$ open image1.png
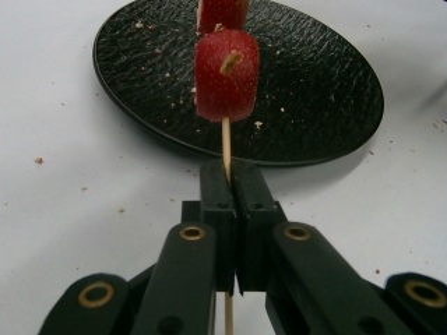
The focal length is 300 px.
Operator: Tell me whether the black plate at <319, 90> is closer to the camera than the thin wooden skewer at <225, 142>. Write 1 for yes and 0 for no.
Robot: 0
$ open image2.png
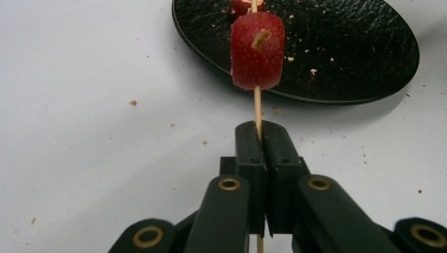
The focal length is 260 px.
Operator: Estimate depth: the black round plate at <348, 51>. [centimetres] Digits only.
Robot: 21
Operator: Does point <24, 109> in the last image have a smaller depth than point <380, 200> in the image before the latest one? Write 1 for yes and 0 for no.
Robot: 1
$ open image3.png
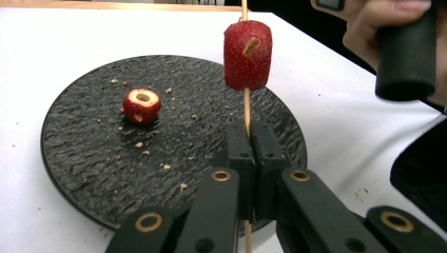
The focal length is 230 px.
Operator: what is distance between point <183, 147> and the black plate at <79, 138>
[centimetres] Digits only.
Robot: 7
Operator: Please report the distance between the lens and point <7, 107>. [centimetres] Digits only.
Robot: 19
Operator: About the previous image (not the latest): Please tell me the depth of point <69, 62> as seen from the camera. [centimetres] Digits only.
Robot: 19
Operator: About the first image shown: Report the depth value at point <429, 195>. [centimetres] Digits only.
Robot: 20
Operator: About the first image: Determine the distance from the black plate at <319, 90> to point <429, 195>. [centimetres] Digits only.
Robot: 10
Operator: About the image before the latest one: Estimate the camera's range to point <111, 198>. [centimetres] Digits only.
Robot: 13
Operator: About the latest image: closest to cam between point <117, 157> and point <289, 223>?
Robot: point <289, 223>
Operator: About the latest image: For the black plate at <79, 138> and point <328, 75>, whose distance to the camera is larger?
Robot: point <328, 75>
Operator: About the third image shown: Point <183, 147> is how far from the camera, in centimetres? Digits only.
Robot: 19
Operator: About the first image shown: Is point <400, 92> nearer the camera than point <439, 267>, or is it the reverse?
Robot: point <439, 267>
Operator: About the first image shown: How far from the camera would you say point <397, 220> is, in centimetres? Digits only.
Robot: 19
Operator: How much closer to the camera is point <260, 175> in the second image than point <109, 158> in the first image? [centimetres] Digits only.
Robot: 9
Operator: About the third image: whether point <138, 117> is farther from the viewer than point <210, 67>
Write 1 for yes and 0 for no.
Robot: 0
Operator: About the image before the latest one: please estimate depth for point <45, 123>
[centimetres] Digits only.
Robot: 16
